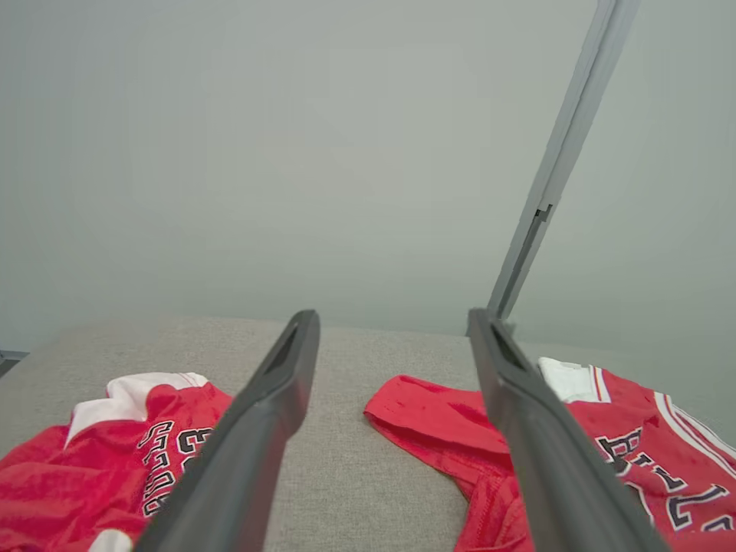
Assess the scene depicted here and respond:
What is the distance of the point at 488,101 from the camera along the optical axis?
576mm

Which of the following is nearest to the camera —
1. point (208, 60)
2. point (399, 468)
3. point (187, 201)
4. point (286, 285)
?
point (399, 468)

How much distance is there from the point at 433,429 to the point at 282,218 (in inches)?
17.57

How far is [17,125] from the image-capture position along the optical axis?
53.7 centimetres

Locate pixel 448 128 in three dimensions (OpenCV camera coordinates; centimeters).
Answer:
(12.8, -23.6, 59.1)

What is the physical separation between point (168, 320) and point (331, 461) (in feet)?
0.882

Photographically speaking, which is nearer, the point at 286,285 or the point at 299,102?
the point at 299,102

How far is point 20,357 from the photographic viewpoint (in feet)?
2.361

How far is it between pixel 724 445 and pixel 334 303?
58.6 cm

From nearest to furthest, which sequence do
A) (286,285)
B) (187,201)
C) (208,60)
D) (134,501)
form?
(134,501) < (208,60) < (187,201) < (286,285)

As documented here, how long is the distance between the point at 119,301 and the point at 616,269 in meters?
0.957

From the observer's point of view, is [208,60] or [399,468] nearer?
[399,468]

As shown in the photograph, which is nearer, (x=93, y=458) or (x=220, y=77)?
(x=93, y=458)

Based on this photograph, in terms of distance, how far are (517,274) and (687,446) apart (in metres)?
0.446

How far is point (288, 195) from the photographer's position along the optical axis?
0.621 meters

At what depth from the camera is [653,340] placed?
0.858 m

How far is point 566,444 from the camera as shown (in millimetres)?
63

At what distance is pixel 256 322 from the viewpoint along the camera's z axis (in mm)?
468

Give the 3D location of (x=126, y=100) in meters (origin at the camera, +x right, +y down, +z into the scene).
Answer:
(-0.333, -0.244, 0.536)

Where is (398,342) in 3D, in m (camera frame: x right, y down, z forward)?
(0.037, 0.081, 0.461)

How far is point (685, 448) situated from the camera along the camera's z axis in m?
0.333

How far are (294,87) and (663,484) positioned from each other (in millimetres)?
615

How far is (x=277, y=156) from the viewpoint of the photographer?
591 mm
